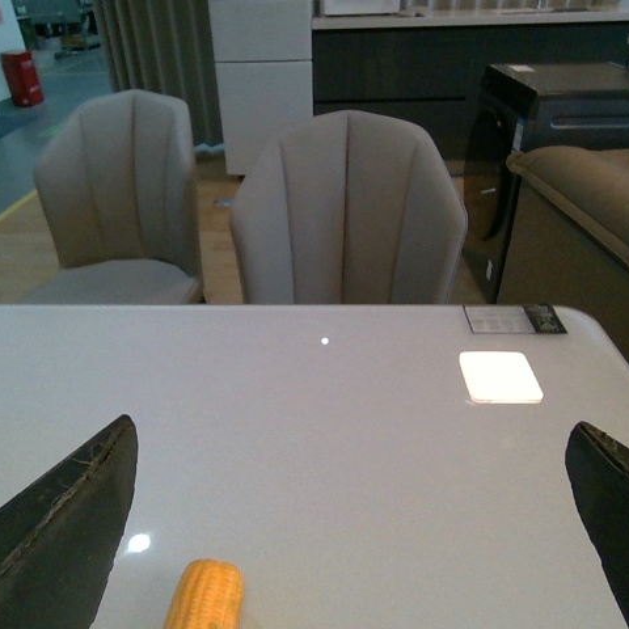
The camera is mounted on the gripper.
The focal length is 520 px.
> On the wrist camera, does the arm need to shift up or down to be pointed dead at the corn near (210, 589)?
down
> What lateral correction lines the TCP up with the corn near (210, 589) (inches)? Digits only. Use signs: + is right.
-3.1
> tcp to the corn near (210, 589) along the approach axis, how far
Answer in inches. Digits only.
5.9
